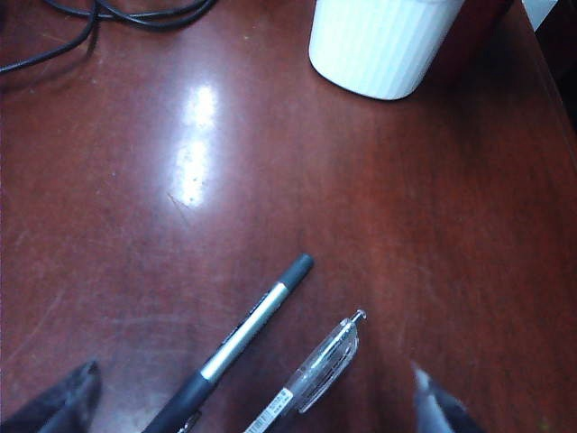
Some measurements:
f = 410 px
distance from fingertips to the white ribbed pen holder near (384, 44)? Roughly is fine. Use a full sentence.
The gap between the jaw tips and the white ribbed pen holder near (384, 44) is about 22 cm.
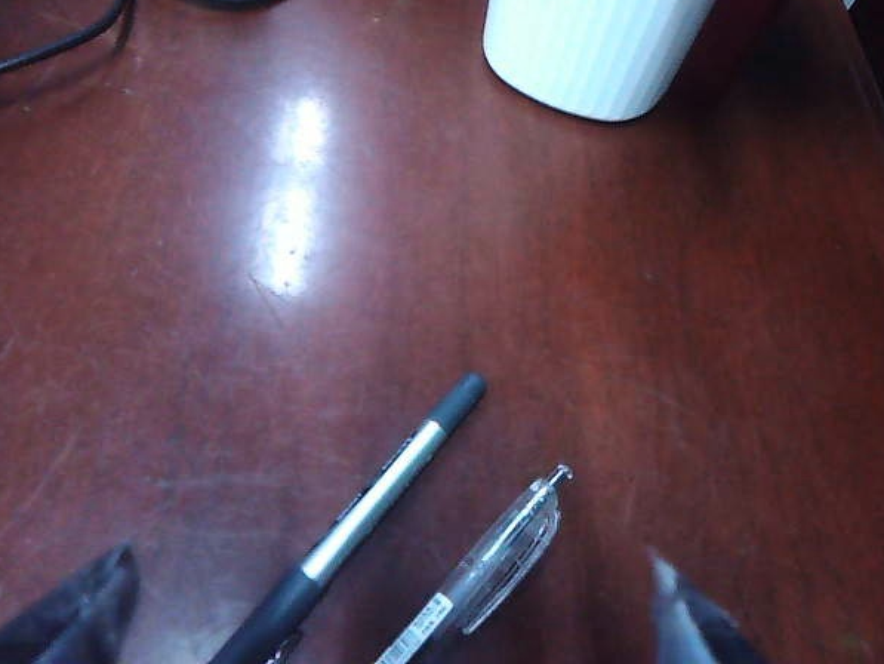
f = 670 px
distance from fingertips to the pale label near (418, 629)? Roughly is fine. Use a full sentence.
The gap between the jaw tips and the pale label near (418, 629) is about 10 cm.
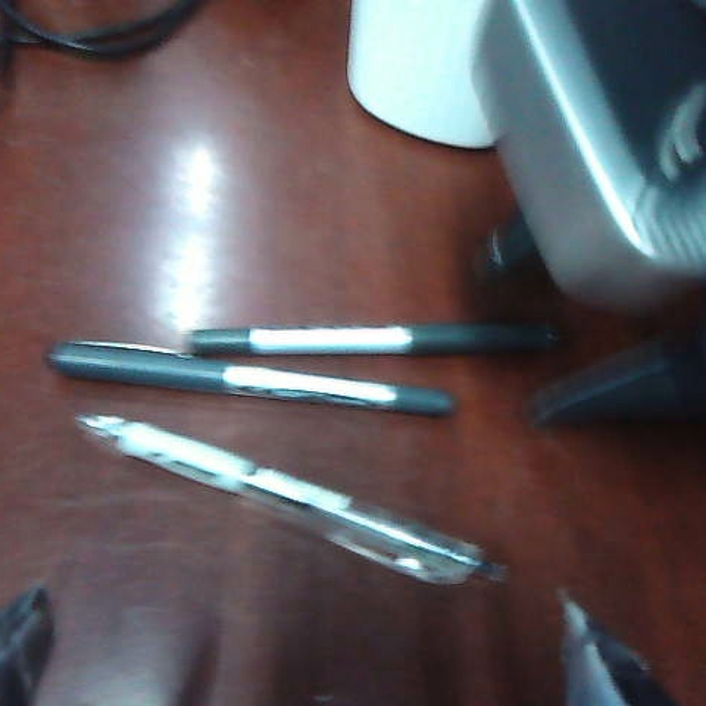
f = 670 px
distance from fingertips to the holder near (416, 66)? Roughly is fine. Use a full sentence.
The gap between the jaw tips and the holder near (416, 66) is about 24 cm.
